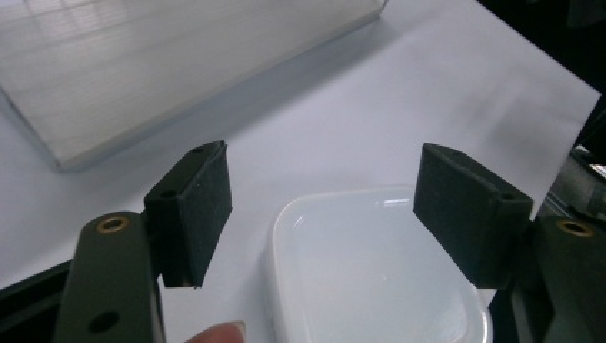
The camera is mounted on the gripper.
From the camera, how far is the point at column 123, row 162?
233 mm
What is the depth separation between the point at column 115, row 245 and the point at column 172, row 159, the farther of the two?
180 mm
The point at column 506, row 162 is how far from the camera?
346 mm
